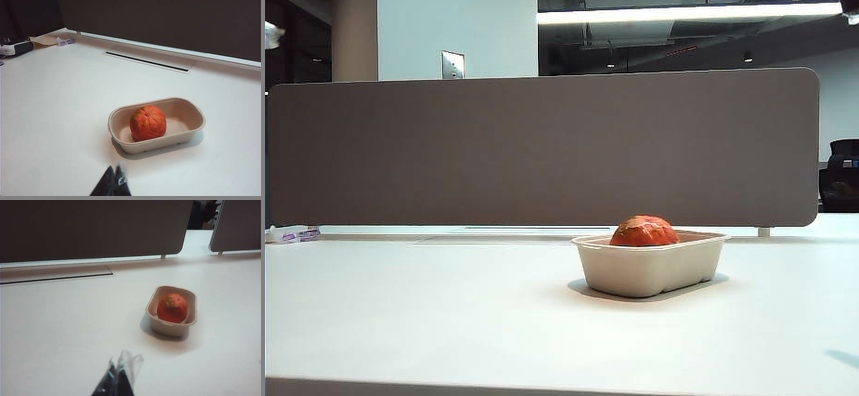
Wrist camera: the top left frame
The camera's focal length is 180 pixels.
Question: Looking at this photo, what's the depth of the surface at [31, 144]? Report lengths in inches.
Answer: 15.7 in.

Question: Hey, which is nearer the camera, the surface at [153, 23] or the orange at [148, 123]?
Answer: The orange at [148, 123] sits closer.

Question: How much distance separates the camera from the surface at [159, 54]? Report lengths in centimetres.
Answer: Roughly 76.7 cm from the viewpoint.

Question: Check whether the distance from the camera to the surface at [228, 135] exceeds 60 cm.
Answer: No

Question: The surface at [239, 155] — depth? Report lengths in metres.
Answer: 0.349 m or so.

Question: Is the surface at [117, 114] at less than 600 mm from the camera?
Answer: Yes

